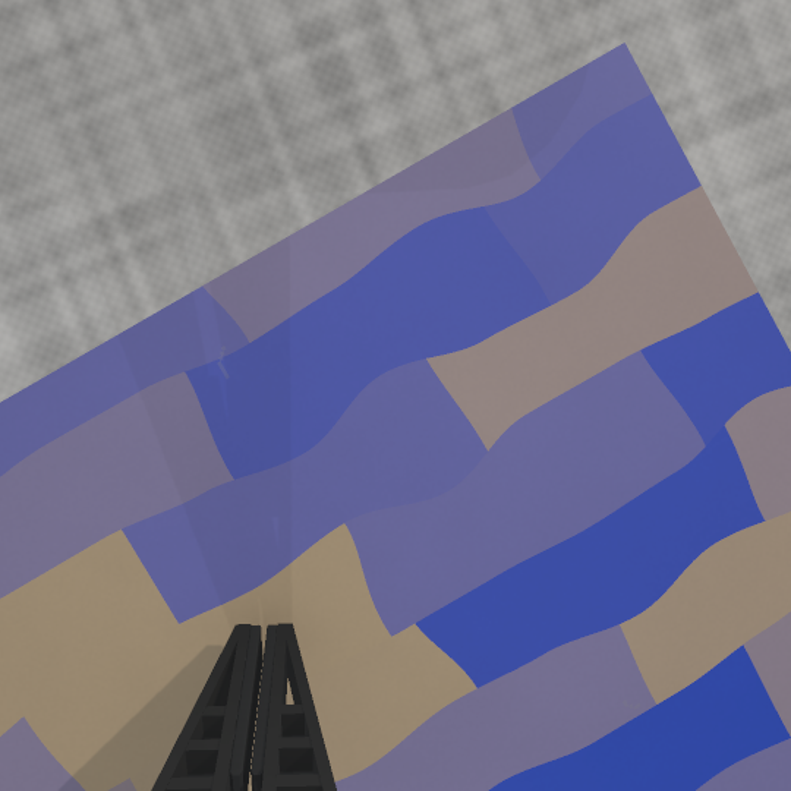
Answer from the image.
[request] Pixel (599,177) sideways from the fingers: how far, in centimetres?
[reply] Right: 5.6 centimetres.
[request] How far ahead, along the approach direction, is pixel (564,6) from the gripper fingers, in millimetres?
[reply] 35 millimetres.
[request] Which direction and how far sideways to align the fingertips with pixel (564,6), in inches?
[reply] Right: 2.0 inches.
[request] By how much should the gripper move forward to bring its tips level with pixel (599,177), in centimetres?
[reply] 2.7 centimetres.
